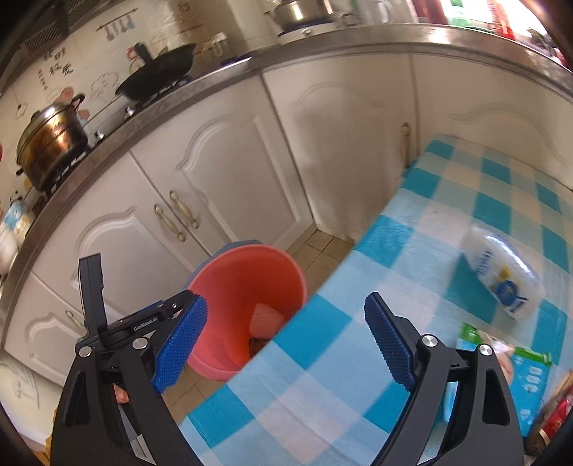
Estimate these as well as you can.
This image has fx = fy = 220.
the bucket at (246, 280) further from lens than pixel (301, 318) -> Yes.
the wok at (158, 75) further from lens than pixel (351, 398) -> Yes.
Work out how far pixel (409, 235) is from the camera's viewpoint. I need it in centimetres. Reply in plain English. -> The distance between the lens and pixel (409, 235) is 19.8 cm.
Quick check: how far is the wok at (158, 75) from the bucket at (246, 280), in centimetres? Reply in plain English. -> The direct distance between the wok at (158, 75) and the bucket at (246, 280) works out to 65.4 cm.
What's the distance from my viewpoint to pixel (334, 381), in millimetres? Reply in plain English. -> Seen from the camera, pixel (334, 381) lies at a depth of 134 mm.
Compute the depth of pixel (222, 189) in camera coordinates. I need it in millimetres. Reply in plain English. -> In camera coordinates, pixel (222, 189) has a depth of 588 mm.
